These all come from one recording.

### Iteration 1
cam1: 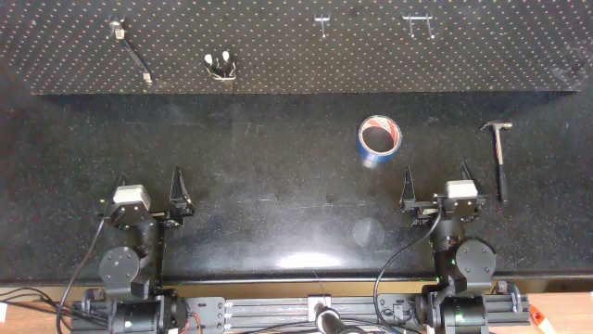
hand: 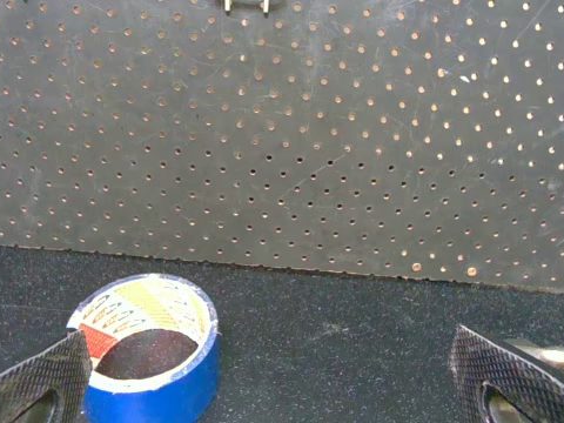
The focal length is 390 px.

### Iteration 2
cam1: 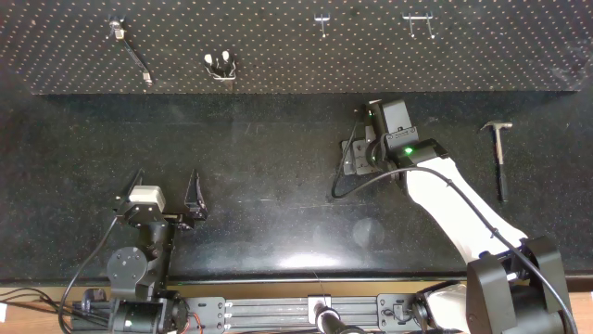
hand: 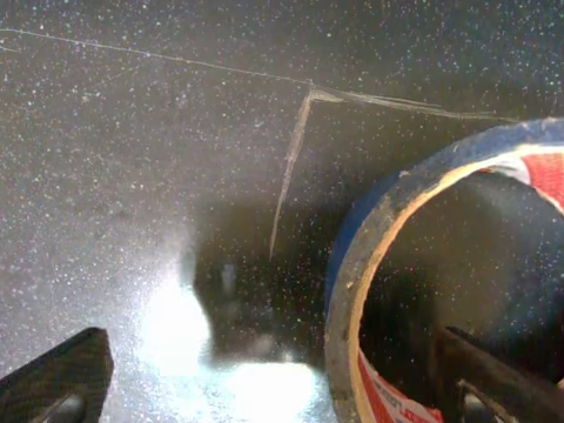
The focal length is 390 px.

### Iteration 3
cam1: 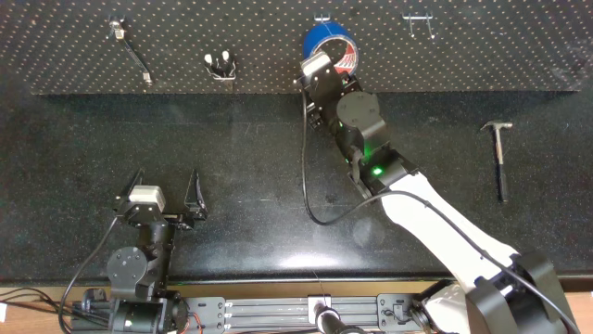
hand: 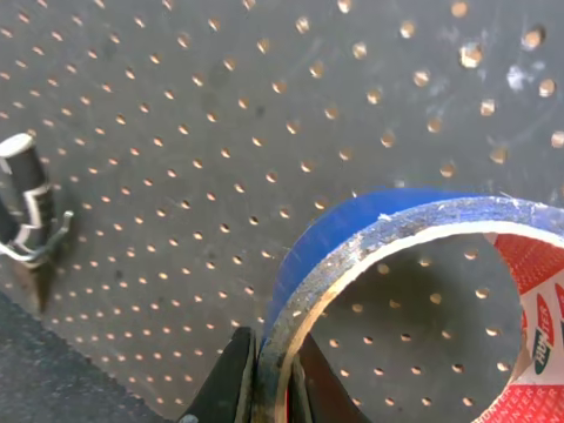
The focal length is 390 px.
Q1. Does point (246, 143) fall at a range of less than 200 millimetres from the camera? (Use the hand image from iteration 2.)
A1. Yep

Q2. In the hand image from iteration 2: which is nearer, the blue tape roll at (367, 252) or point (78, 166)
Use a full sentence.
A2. Of the two, the blue tape roll at (367, 252) and point (78, 166), the one nearest the camera is the blue tape roll at (367, 252).

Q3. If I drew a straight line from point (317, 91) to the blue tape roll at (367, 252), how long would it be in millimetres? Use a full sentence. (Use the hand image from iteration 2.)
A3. Measured point to point, point (317, 91) and the blue tape roll at (367, 252) are 82 millimetres apart.

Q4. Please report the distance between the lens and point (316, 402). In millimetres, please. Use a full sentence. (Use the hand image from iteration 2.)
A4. The picture puts point (316, 402) at a depth of 131 millimetres.

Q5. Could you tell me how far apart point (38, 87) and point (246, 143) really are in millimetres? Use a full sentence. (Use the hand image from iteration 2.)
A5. Point (246, 143) lies at a distance from point (38, 87) of about 83 millimetres.

